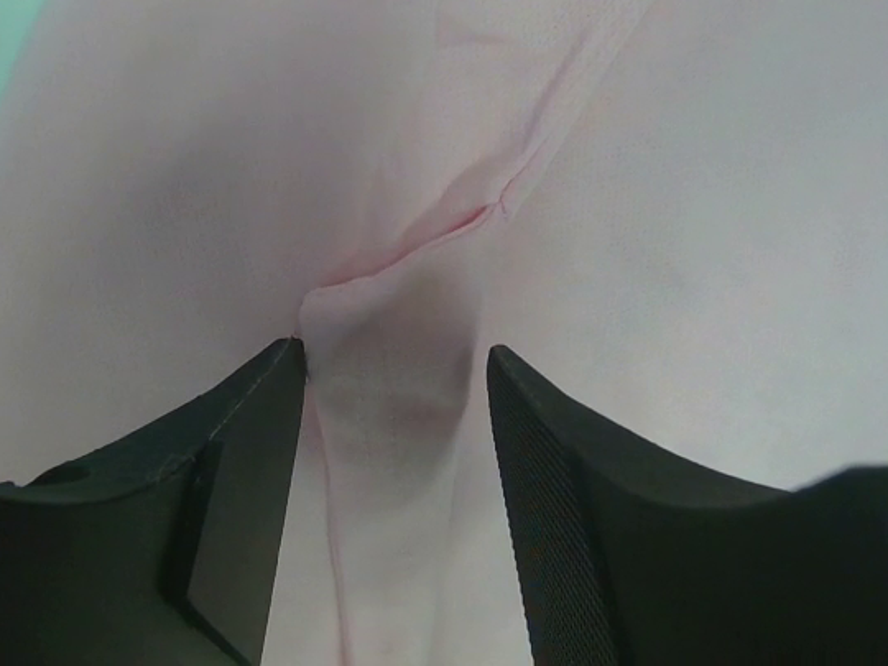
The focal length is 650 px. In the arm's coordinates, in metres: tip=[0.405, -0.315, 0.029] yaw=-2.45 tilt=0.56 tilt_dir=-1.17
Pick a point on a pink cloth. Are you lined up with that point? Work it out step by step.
Pink cloth: pixel (604, 124)
Going straight down, the gripper lands at: (383, 334)
Gap right in the image ≈ 0.053 m
Gap up in the image ≈ 0.050 m
Image right, in the arm's axes = (cos(yaw), sin(yaw)) = (cos(-2.45), sin(-2.45)) = (-0.770, -0.638)
Image up, in the arm's axes = (-sin(yaw), cos(yaw)) = (0.638, -0.770)
Move = gap right × image right + gap up × image up = 0.053 × (-0.770, -0.638) + 0.050 × (0.638, -0.770) = (-0.009, -0.072) m
New position = tip + move = (0.405, -0.315) + (-0.009, -0.072) = (0.396, -0.387) m
Length of the move = √((-0.009)² + (-0.072)²) = 0.073 m
Lined up (within 0.02 m)? 0.073 ≥ 0.02, so no
